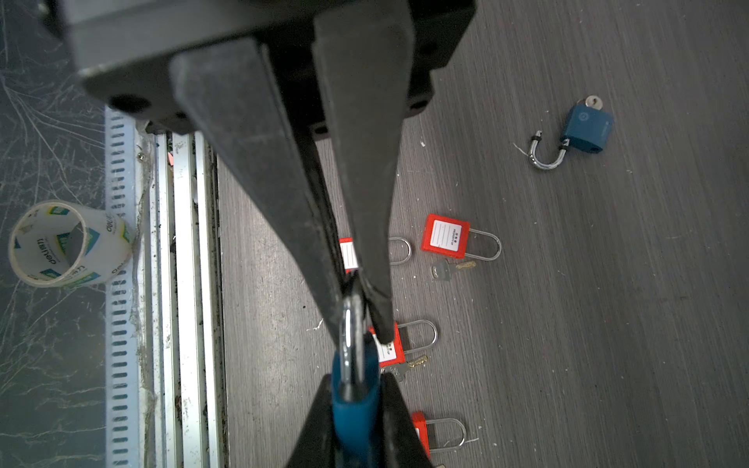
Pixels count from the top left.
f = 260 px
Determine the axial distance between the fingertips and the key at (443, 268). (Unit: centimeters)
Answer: about 19.1 cm
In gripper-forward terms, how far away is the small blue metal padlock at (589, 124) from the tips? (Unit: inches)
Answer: about 10.1 in
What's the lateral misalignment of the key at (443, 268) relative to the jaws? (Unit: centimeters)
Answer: 9.9 cm to the right
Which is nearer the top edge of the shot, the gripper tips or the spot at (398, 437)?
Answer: the gripper tips
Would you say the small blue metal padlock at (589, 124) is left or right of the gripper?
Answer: right
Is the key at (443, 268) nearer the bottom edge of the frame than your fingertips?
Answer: no
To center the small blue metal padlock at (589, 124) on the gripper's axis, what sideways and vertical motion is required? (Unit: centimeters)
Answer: 26.6 cm to the right / 6.0 cm up
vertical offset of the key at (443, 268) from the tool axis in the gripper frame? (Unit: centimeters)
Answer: 8.0 cm down
